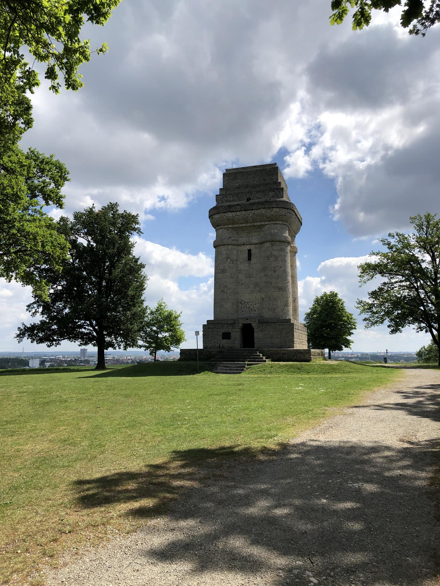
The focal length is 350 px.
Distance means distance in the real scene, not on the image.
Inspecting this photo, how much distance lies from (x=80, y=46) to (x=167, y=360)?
21903mm

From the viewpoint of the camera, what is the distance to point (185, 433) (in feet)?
25.9

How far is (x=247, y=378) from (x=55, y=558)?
15.5 m

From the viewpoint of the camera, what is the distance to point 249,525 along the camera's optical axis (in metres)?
4.02

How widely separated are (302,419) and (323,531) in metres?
5.41

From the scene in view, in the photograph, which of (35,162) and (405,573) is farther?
(35,162)

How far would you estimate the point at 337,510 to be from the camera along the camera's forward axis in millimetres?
4363

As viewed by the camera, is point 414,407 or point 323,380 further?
point 323,380

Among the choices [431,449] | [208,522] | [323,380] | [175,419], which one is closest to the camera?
[208,522]

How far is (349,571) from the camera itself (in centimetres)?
323

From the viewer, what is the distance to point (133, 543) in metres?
3.73

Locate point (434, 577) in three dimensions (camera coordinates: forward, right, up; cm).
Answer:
(313, 189, -252)

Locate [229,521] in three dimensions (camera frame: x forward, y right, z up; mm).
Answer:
(4129, 112, -2660)

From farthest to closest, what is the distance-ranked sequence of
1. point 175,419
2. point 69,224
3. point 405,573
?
1. point 69,224
2. point 175,419
3. point 405,573

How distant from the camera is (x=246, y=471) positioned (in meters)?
5.70

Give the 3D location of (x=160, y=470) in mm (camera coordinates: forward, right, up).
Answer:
(5754, -969, -2889)

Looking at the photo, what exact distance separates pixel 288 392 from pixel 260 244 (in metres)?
17.8

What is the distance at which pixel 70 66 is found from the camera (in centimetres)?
980

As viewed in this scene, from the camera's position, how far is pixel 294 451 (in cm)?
668

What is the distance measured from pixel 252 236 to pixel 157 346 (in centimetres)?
2736

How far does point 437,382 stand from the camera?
17156mm

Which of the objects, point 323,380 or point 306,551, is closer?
point 306,551

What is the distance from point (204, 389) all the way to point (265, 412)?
517 cm
